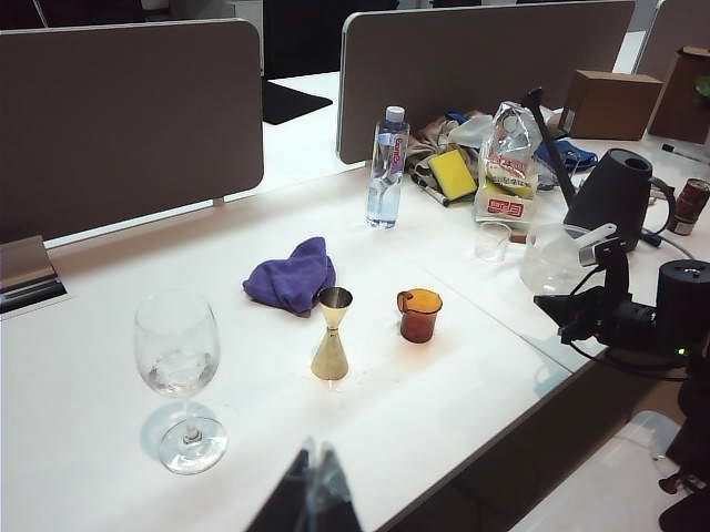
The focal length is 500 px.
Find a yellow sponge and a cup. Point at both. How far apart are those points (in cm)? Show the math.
Yellow sponge: at (452, 174), depth ≈ 111.7 cm
Cup: at (417, 304), depth ≈ 74.8 cm
Gap in the image plane ≈ 28.6 cm
Depth gap = 111.7 - 74.8 = 36.9 cm
Total distance = sqrt(gap in the image plane^2 + depth gap^2) = sqrt(28.6^2 + 36.9^2) = 46.7 cm
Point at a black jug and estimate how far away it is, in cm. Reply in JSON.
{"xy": [615, 193], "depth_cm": 96.1}
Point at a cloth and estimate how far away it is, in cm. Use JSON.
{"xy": [290, 283], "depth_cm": 79.1}
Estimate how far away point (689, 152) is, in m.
1.49
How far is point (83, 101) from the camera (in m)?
0.77
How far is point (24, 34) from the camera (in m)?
0.68
